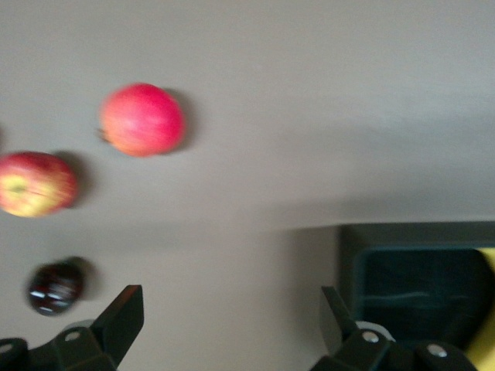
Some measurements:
Query: How far do I shift left or right to line up with the apple at (39, 185) in cm?
Result: left by 20.6
Query: Would moving the gripper 6 cm in its pointing direction leave it still before the apple at (39, 185)?
Result: Yes.
Query: From the gripper's perspective, how far above or below its aim is the apple at (39, 185) in cm?
Result: up by 5.4
